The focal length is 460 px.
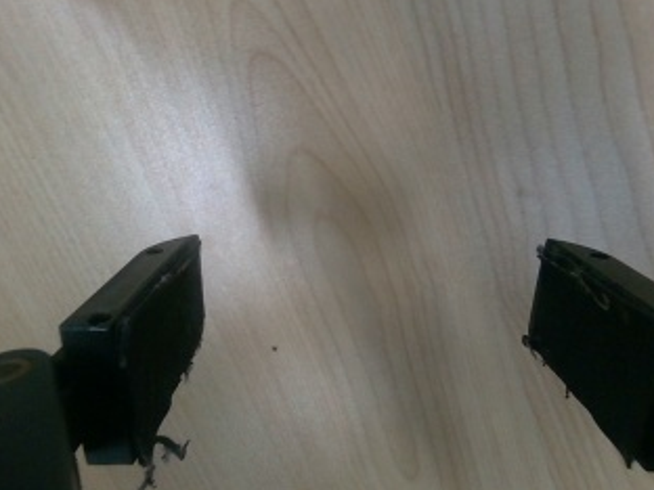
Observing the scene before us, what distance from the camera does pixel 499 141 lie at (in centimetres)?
13.6

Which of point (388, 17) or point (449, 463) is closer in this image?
point (388, 17)

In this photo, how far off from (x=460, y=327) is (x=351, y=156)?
67 mm

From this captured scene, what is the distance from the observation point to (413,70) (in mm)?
131

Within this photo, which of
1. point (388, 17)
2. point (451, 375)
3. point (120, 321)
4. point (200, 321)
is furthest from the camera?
point (451, 375)

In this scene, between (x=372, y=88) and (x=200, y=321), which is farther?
(x=372, y=88)

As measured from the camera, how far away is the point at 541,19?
12.7cm

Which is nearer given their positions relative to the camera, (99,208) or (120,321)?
(120,321)

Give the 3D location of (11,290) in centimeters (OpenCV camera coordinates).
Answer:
(-10.4, 1.5, 14.8)

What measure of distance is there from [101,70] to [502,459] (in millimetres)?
186

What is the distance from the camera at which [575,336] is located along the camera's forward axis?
88 mm

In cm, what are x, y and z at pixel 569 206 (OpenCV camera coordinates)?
(7.5, -1.2, 14.1)

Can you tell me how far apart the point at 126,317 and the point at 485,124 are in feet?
0.367

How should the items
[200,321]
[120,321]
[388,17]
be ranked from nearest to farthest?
1. [120,321]
2. [200,321]
3. [388,17]

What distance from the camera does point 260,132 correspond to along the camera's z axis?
13.6 centimetres

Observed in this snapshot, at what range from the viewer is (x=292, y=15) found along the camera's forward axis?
12.7 centimetres

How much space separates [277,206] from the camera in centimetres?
14.1

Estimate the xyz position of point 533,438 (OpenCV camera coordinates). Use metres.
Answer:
(0.074, 0.070, 0.163)

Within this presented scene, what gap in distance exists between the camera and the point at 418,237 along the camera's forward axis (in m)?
0.143

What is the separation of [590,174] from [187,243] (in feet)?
0.391

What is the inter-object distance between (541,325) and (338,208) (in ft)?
0.218

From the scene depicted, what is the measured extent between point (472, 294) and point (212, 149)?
0.094 meters

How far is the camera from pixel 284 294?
14.8 cm
